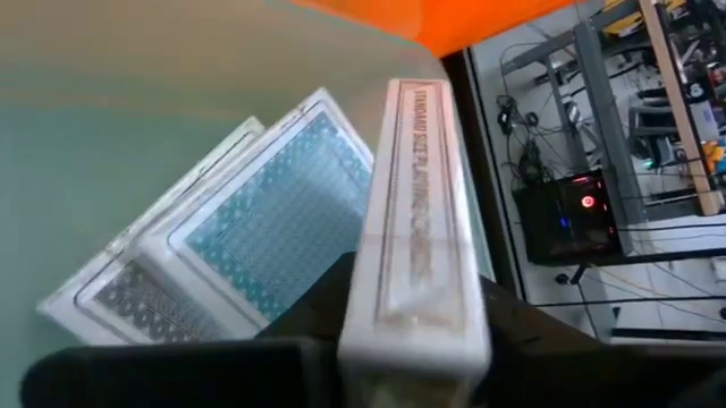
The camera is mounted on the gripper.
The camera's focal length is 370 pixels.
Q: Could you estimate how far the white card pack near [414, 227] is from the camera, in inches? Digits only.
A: 3.0
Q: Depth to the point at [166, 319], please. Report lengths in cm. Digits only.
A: 10.3
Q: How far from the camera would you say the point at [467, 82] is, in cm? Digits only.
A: 27.4
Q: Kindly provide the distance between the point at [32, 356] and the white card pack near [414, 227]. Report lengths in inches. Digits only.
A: 4.3
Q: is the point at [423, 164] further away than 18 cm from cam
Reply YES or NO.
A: NO
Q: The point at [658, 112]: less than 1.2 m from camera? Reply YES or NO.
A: NO
